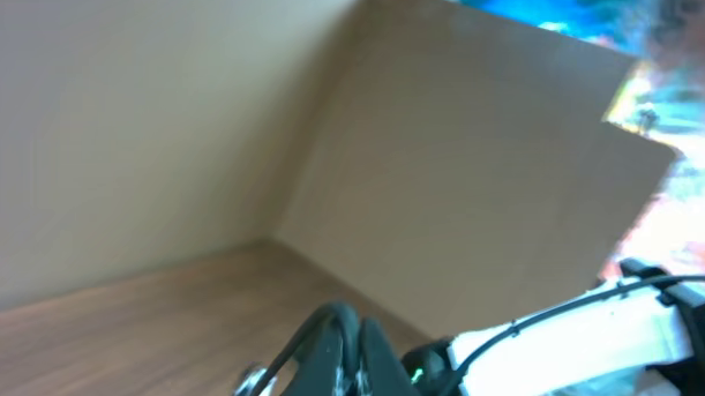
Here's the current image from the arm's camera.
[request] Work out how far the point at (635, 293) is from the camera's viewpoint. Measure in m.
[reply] Roughly 0.310 metres
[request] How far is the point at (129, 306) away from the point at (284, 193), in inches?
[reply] Roughly 20.1 inches
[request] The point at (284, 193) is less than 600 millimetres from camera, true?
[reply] Nope
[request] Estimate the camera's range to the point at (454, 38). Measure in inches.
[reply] Roughly 36.3 inches
